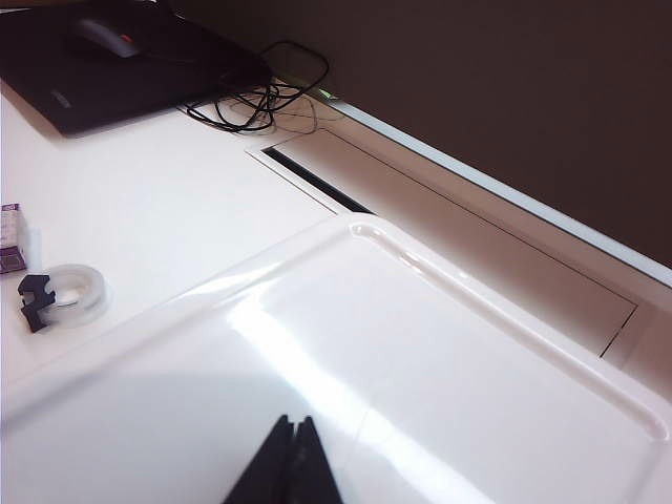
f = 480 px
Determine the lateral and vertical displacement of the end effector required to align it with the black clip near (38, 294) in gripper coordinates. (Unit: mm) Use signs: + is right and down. -195, 109
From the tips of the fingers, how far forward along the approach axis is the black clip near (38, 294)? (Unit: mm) 188
